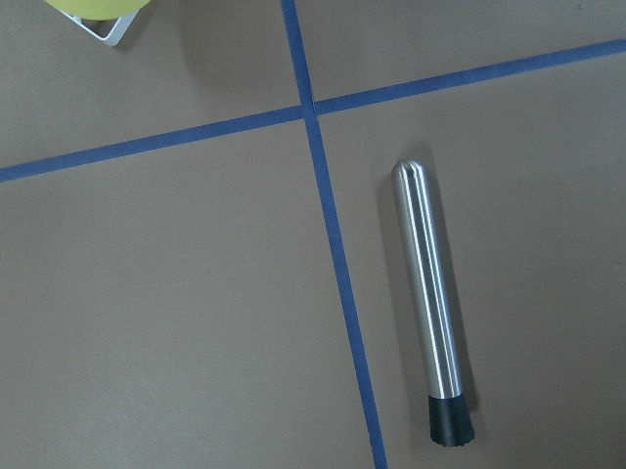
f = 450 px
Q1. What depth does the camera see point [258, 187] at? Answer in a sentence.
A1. It's about 13.2 inches away.

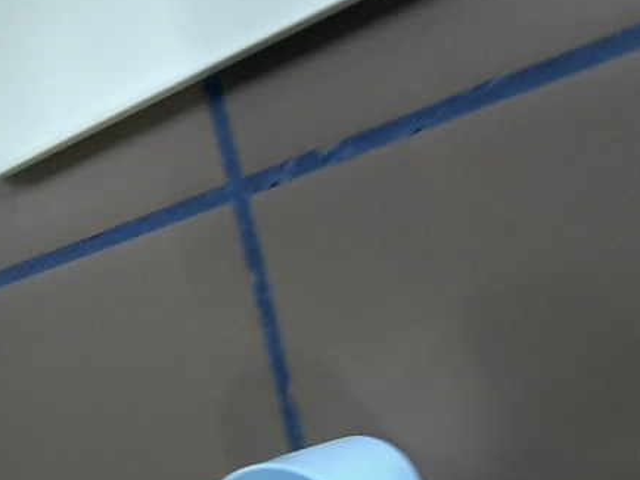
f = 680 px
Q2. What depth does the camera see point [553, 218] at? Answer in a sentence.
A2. It's about 11.0 inches away.

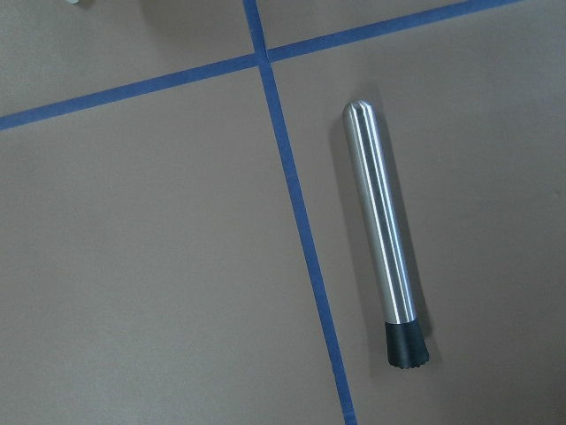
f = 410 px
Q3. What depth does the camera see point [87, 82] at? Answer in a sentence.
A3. It's about 12.5 inches away.

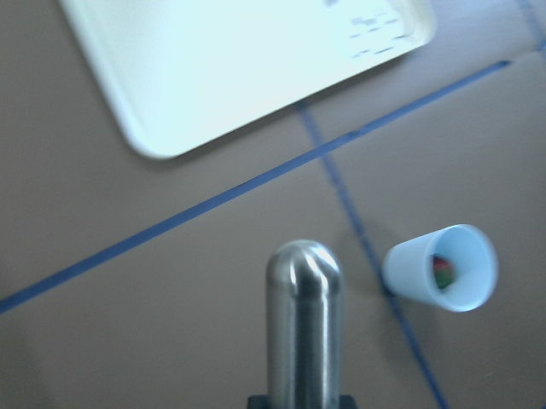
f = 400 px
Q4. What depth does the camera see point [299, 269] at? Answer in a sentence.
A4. It's about 6.2 inches away.

